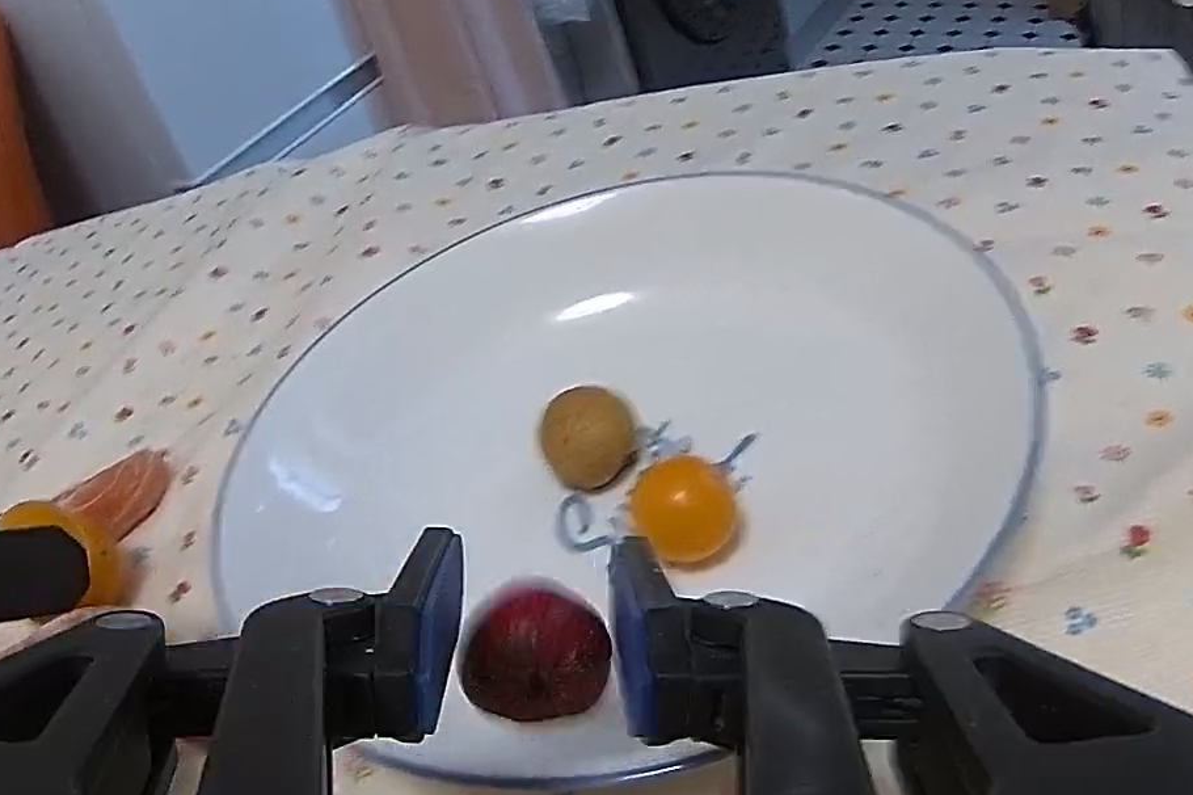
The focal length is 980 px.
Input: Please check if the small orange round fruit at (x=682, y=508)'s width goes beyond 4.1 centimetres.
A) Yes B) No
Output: B
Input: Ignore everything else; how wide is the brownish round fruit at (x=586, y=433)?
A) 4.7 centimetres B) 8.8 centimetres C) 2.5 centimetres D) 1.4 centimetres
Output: C
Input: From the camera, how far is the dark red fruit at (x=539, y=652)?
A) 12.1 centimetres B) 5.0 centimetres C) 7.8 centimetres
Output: A
